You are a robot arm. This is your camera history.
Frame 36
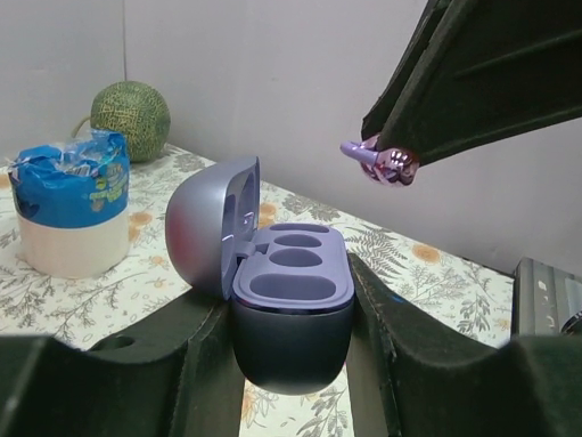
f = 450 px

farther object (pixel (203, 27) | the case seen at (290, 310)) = Pixel (203, 27)
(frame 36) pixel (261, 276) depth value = 4.0 inches
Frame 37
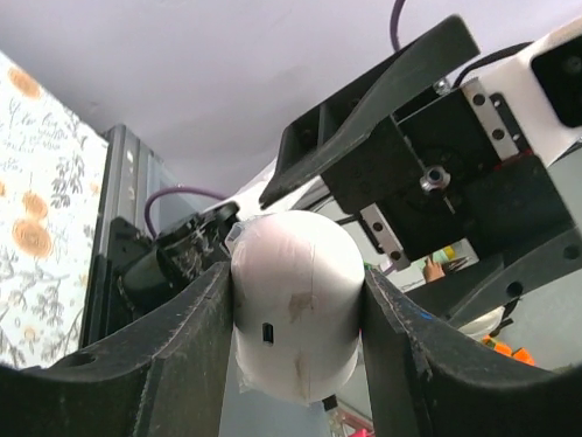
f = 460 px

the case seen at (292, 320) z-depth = 4.9 inches
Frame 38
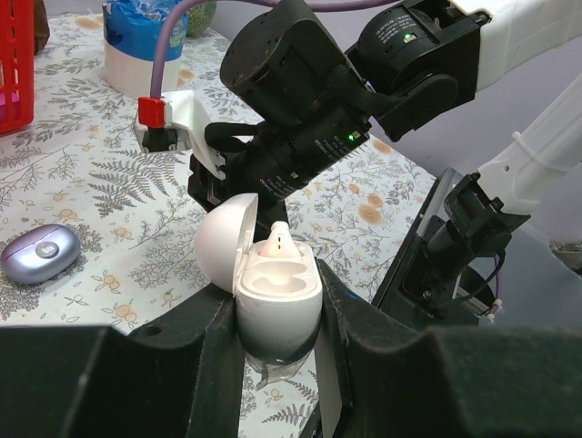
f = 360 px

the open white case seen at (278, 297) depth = 3.5 inches
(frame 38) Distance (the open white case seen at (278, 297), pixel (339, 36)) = 29.3 inches
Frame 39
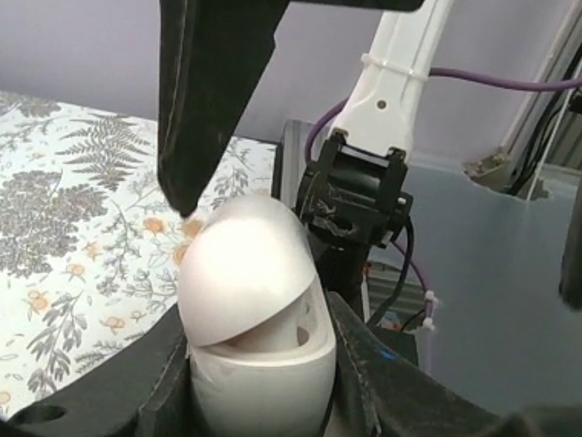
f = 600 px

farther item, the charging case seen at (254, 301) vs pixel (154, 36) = Pixel (154, 36)
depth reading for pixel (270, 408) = 3.5 inches
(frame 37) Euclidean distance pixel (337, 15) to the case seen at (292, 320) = 23.1 inches
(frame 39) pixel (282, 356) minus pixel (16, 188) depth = -19.0 inches
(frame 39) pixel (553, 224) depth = 29.2 inches
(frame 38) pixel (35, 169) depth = 15.8 inches
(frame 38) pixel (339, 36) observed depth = 28.0 inches
